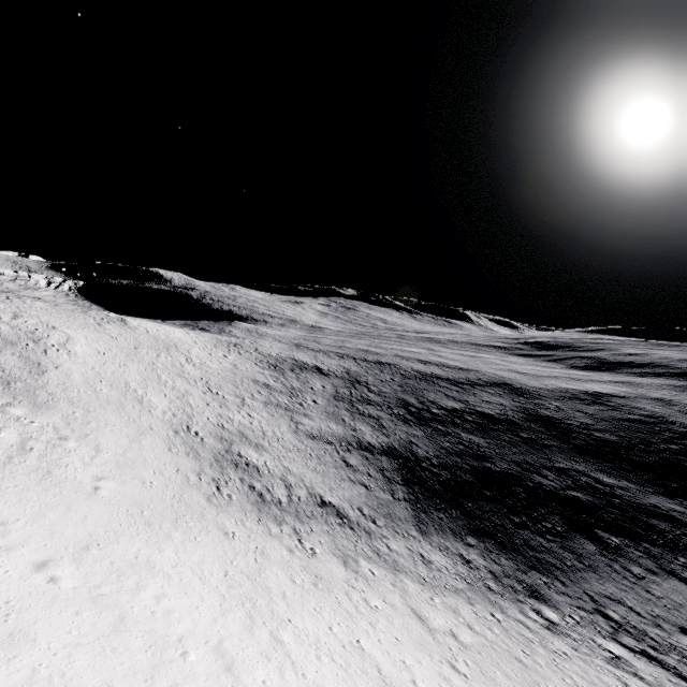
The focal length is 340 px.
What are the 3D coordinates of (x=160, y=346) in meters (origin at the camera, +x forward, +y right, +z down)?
(51.44, -27.41, 0.40)

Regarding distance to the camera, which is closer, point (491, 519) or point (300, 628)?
point (300, 628)

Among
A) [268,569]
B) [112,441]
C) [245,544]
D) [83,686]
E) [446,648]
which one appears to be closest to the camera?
[83,686]

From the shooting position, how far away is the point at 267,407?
46719 mm

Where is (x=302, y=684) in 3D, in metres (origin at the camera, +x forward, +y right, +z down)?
(13.42, -1.61, 13.32)

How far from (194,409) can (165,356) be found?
14.2m

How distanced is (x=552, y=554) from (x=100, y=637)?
108 ft

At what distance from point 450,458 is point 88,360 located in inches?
1718

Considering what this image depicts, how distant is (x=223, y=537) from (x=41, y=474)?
11.5 meters

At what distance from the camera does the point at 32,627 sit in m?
11.4

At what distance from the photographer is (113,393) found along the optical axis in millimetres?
33469

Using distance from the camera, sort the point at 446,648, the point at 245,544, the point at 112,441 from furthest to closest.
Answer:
the point at 112,441 > the point at 245,544 > the point at 446,648

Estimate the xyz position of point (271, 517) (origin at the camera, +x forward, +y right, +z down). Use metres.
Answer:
(27.39, -5.78, 13.91)

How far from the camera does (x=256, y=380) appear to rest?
2175 inches

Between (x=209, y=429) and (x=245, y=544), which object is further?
(x=209, y=429)

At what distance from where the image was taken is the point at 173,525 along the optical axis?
859 inches

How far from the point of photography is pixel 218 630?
1487 centimetres

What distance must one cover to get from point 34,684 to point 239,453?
2450cm

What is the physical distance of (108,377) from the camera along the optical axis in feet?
117

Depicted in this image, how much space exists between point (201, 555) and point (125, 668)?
9292 millimetres

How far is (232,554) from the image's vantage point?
2167 centimetres

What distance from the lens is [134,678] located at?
36.1 ft

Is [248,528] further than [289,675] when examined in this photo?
Yes
